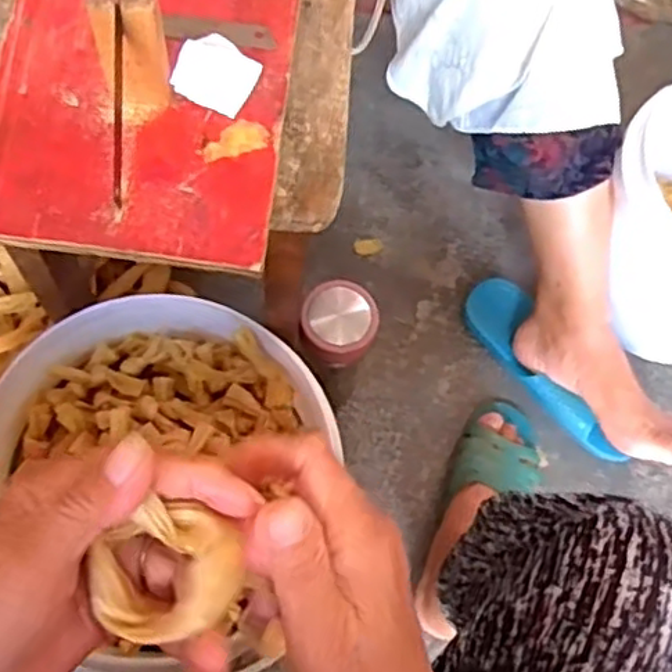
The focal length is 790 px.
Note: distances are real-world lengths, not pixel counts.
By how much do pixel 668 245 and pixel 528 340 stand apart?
6.35 inches

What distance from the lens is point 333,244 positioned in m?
0.893

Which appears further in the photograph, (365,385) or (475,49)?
(365,385)

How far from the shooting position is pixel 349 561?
0.285 metres

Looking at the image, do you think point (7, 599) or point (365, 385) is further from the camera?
point (365, 385)

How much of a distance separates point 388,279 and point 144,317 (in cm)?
35.3

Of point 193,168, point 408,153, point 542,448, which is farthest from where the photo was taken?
point 408,153

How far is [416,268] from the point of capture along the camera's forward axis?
0.907m

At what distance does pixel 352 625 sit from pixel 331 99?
11.96 inches

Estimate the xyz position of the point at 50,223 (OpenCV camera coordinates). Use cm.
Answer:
(-14.9, -5.9, 40.5)

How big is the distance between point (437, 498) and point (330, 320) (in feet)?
0.815

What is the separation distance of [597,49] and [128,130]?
0.496 m

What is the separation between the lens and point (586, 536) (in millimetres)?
390

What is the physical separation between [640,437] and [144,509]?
588 mm

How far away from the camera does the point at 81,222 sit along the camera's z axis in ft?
1.342

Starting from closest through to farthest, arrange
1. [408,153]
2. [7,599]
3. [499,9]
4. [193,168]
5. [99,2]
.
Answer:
[7,599]
[99,2]
[193,168]
[499,9]
[408,153]

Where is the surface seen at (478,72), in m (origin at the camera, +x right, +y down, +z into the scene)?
(0.138, -0.255, 0.767)

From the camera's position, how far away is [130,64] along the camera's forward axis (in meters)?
0.404

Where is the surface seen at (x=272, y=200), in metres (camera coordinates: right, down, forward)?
(-0.035, -0.075, 0.431)

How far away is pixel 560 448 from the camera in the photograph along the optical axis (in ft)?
2.755

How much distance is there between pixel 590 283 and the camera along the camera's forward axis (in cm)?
78.3

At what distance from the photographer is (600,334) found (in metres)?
0.784

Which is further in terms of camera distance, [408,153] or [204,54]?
[408,153]
